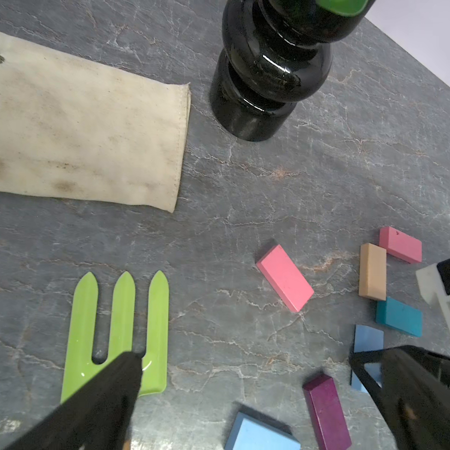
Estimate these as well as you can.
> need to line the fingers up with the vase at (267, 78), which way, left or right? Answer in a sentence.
Relative to the end effector, the vase at (267, 78) falls on the right.
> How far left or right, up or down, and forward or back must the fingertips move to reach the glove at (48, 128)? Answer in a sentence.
In the tool frame, the glove at (48, 128) is offset from the fingertips by 170 millimeters to the left, 58 millimeters up and 156 millimeters forward.
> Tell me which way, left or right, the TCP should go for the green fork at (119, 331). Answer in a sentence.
From the hand's current position, the green fork at (119, 331) is to the left.
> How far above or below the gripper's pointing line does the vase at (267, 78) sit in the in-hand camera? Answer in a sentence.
Aligning the fingers with the vase at (267, 78), as seen in the wrist camera, takes a vertical move of 93 millimeters up.
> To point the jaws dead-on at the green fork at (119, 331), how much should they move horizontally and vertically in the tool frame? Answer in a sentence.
To center the green fork at (119, 331) on the tool axis, the gripper moves 107 millimeters to the left and 74 millimeters down.
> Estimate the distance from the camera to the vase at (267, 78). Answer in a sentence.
From the viewpoint of this photo, the vase at (267, 78) is 210 millimeters away.
